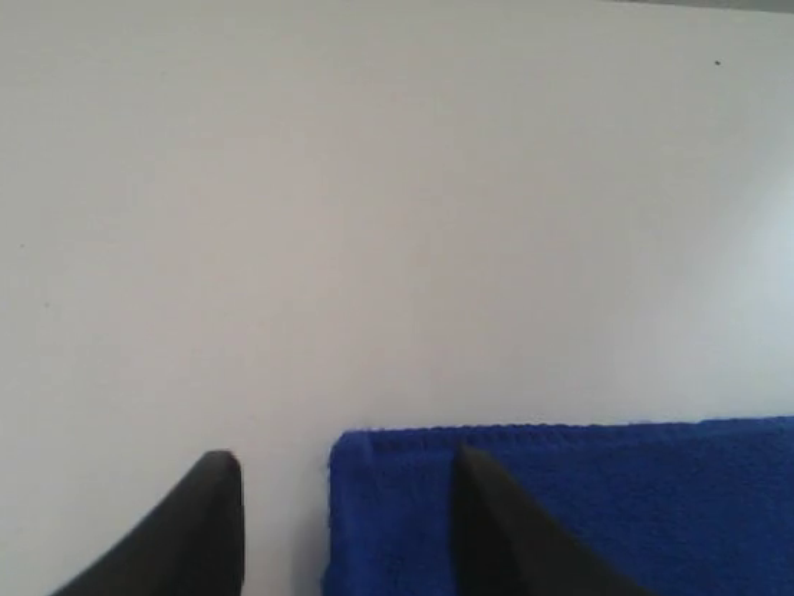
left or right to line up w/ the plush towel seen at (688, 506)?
right

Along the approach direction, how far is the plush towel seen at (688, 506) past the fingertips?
0.051 m

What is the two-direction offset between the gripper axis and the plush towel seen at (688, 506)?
right by 0.088 m, down by 0.038 m

